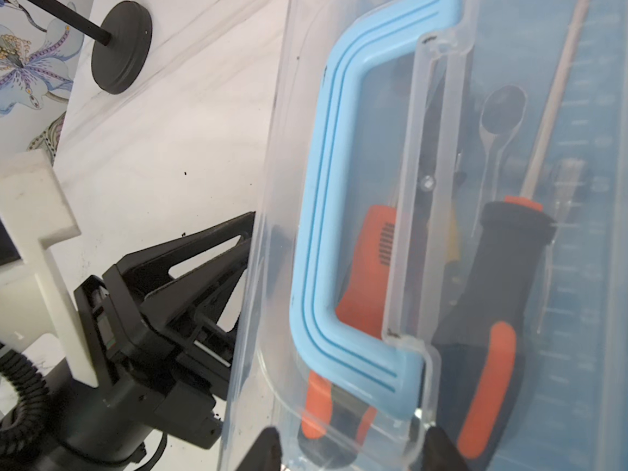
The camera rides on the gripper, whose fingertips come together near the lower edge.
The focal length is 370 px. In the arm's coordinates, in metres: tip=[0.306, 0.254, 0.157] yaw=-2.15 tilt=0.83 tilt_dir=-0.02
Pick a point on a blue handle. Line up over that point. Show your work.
Blue handle: pixel (321, 205)
Going straight down, the gripper lands at: (467, 380)
Offset right in the image ≈ -0.018 m
Offset up in the image ≈ 0.069 m
Image right, in the arm's axes = (cos(yaw), sin(yaw)) = (cos(-2.15), sin(-2.15)) = (-0.547, -0.837)
Image up, in the arm's axes = (-sin(yaw), cos(yaw)) = (0.837, -0.547)
Move = offset right × image right + offset up × image up = -0.018 × (-0.547, -0.837) + 0.069 × (0.837, -0.547) = (0.068, -0.023) m
New position = tip + move = (0.306, 0.254) + (0.068, -0.023) = (0.374, 0.231) m
Distance to move = √(0.068² + (-0.023)²) = 0.072 m
Lined up already (within 0.02 m)? 0.072 ≥ 0.02, so no
